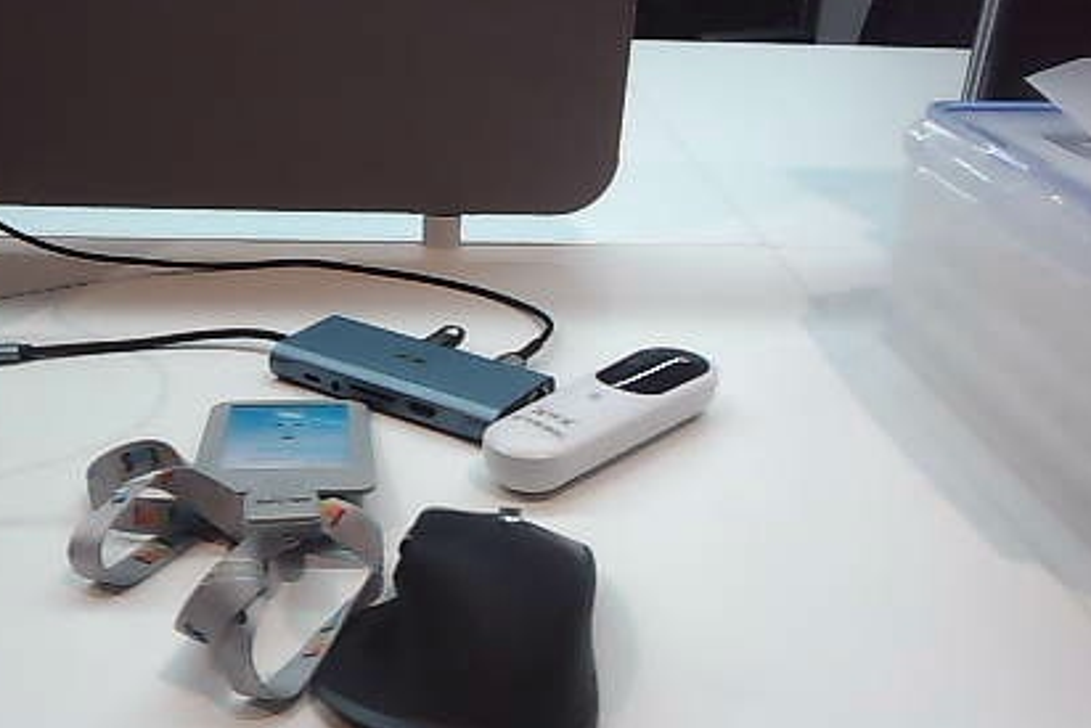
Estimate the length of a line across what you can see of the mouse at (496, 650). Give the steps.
True span ≈ 6.4 cm
Edge pixels: (390, 598), (597, 701)
Span in pixels = √((597 - 390)² + (701 - 598)²) = 231 px
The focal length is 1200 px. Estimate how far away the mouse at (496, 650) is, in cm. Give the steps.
Distance from the camera = focal length × true span / span in pixels = 1200 × 6.4 / 231 = 33.2 cm
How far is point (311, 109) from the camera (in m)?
0.679
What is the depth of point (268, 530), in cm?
39.2
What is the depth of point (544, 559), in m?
0.354
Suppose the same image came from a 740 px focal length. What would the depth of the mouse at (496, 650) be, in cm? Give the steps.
Distance from the camera = focal length × true span / span in pixels = 740 × 6.4 / 231 = 20.5 cm
